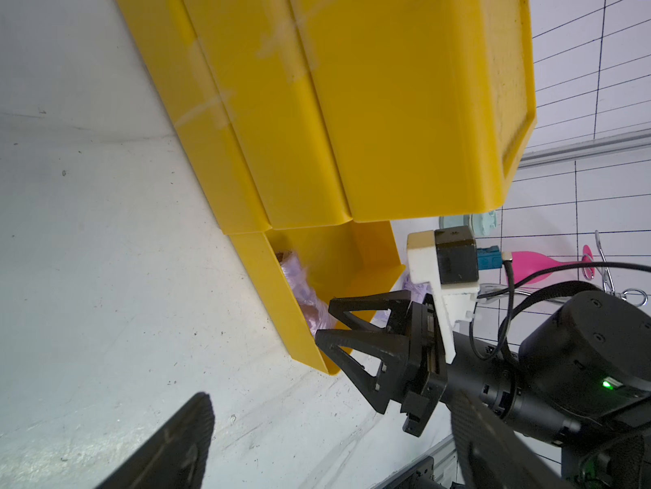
- remaining stroke from the fingertips to the yellow plastic drawer at (424, 75): 0.054 m
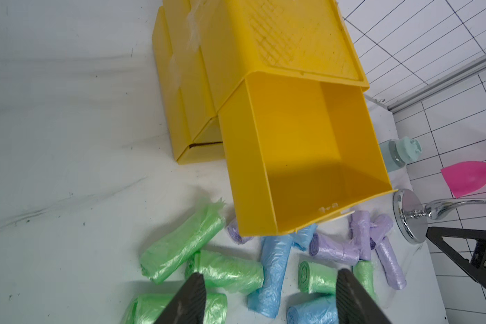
- remaining stroke from the fingertips to the green roll at (232, 273): 0.141 m
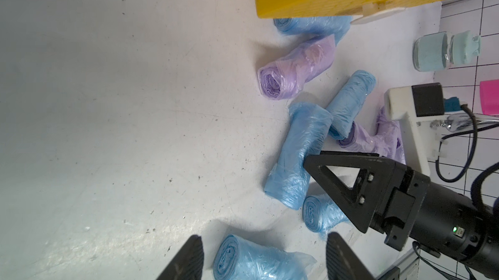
- remaining stroke from the fingertips to the light blue crinkly plastic roll at (345, 105): 0.202 m
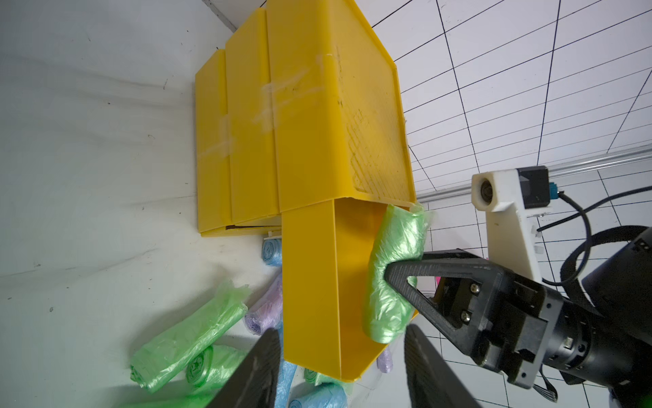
- remaining stroke from the fingertips to the green roll at (166, 354): 0.070 m
